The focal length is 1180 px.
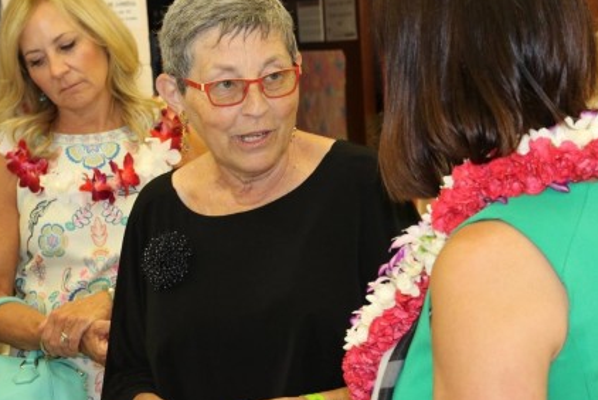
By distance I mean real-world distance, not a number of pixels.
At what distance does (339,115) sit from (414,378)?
4785mm

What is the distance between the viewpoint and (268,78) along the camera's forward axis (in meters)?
2.16

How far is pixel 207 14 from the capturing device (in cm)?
215

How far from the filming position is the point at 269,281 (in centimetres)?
214

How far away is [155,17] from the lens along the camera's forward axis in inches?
294

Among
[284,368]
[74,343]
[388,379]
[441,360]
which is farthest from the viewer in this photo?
[74,343]

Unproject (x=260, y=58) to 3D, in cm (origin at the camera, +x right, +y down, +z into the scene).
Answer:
(-7, -26, 215)

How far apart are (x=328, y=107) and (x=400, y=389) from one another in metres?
4.90

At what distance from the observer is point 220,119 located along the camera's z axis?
85.3 inches

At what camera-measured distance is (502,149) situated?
144 centimetres

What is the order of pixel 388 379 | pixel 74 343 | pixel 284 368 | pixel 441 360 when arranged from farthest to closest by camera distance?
pixel 74 343 → pixel 284 368 → pixel 388 379 → pixel 441 360

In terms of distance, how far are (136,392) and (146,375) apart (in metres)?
0.06

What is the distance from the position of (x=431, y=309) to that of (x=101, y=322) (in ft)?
4.86

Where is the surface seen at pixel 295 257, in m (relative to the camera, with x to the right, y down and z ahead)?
(-0.01, 0.10, 2.14)

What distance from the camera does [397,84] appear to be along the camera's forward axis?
1476 mm

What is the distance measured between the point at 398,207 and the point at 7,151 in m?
1.26

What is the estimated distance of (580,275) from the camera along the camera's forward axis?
132 cm

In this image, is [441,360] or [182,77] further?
[182,77]

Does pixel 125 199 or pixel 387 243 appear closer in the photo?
pixel 387 243

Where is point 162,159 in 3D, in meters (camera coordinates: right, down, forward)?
(-0.35, -0.10, 3.03)

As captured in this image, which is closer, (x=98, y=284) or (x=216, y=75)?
(x=216, y=75)

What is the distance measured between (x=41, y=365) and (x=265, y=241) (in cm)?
81

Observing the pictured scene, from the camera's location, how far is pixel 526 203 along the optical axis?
138 centimetres
